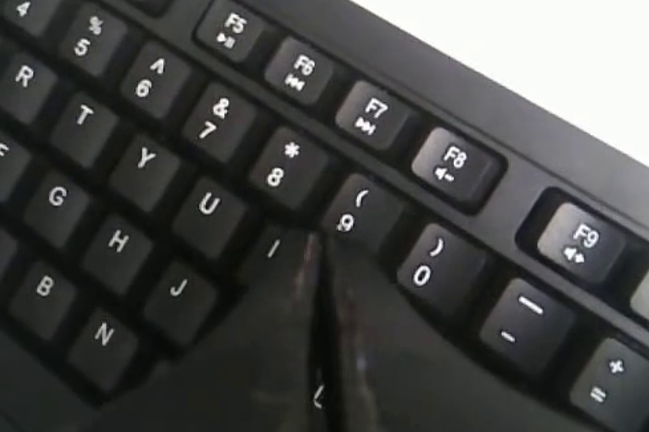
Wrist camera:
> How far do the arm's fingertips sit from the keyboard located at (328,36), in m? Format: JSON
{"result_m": 0.062}
